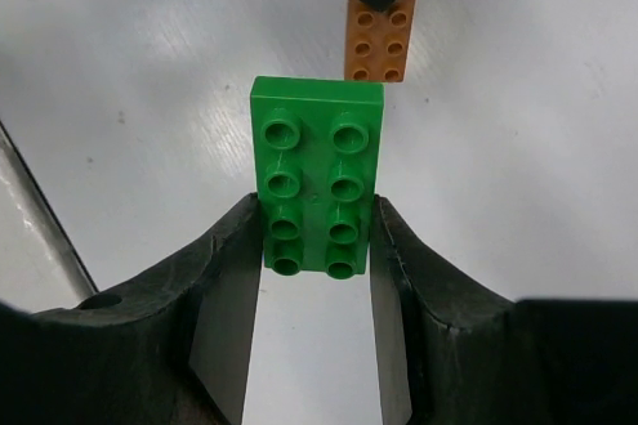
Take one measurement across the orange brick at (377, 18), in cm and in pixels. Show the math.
True size ≈ 3.3 cm
Opposite edges: (346, 15), (412, 23)
Size in pixels = √((412 − 346)² + (23 − 15)²) = 66 px
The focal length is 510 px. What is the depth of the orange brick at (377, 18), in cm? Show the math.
Depth = focal length × true size ÷ size in pixels = 510 × 3.3 ÷ 66 = 25.5 cm
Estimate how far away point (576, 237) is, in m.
0.342
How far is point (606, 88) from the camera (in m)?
0.338
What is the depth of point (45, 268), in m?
0.377
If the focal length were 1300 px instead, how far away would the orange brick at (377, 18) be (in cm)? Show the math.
Depth = focal length × true size ÷ size in pixels = 1300 × 3.3 ÷ 66 = 65.0 cm
